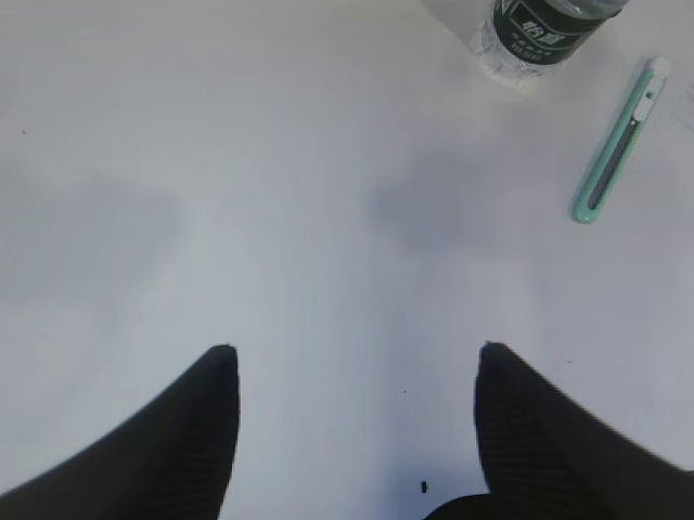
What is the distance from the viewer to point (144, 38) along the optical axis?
0.340 m

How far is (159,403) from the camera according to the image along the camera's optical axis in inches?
3.61

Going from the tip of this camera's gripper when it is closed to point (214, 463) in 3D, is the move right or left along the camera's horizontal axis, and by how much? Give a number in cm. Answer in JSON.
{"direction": "left", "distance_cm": 2.7}

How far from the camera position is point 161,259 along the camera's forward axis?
32.4 cm

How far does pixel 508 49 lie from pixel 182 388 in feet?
1.007

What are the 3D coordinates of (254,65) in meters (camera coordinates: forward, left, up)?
(0.344, 0.060, 0.114)

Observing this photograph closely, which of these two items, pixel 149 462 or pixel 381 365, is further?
pixel 381 365

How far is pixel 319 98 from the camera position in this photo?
34.6 cm

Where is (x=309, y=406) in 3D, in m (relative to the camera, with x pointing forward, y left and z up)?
(0.323, 0.023, -0.099)

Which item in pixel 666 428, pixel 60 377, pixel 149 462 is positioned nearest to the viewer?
pixel 149 462

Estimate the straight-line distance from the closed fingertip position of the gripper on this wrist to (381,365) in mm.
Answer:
214

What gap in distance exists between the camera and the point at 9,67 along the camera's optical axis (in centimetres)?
32.9

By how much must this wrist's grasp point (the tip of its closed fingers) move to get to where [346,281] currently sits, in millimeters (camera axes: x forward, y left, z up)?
(213, 3, 7)

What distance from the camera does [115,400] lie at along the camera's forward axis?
313mm

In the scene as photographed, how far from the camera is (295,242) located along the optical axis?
0.334 meters

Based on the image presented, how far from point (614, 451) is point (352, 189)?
0.274 metres

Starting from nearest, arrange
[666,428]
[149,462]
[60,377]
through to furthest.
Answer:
[149,462] → [60,377] → [666,428]

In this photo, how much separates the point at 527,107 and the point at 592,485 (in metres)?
0.327

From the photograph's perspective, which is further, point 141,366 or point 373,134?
point 373,134

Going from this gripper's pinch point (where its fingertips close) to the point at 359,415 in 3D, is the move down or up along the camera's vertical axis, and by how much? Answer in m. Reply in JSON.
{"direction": "down", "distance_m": 0.073}

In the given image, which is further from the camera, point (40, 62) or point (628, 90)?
point (628, 90)

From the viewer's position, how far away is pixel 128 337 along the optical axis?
0.317 meters

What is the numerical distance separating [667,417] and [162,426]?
358mm

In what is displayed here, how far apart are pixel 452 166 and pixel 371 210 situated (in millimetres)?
62

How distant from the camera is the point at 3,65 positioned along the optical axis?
0.329m

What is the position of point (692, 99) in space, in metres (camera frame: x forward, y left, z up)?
(0.372, -0.238, 0.099)

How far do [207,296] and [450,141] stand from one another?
0.604 ft
